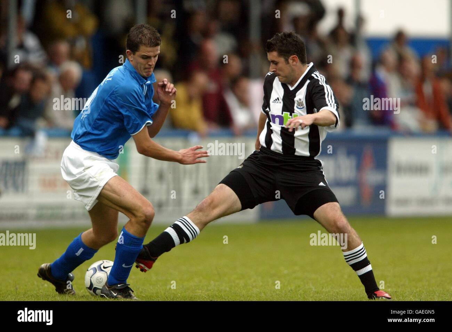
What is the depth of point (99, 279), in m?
6.50
